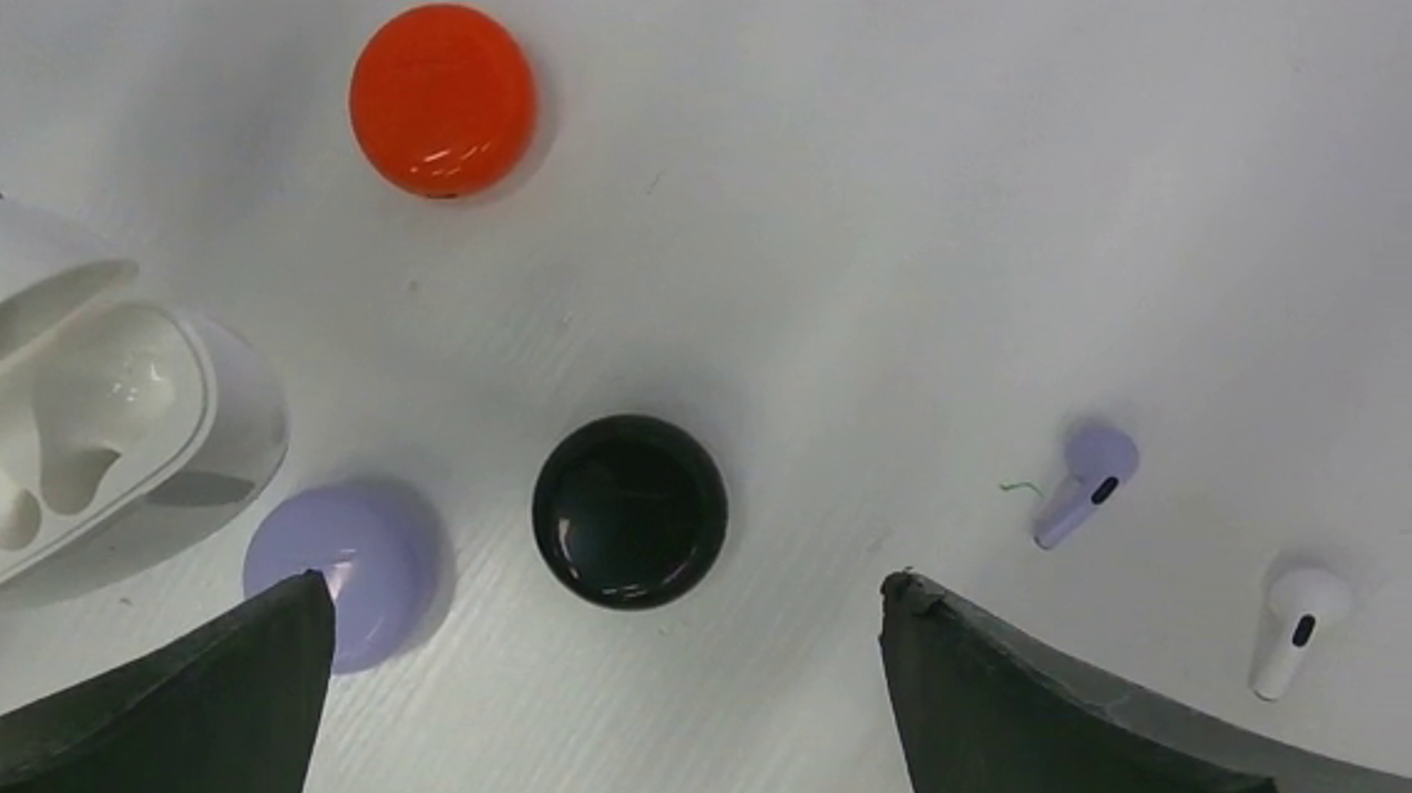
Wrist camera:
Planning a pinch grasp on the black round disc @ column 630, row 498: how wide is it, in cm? About 4.8 centimeters
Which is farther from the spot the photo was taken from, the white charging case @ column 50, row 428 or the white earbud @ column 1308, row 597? The white earbud
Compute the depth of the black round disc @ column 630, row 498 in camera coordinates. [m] About 0.236 meters
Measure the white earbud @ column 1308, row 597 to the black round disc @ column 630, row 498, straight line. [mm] About 166 millimeters
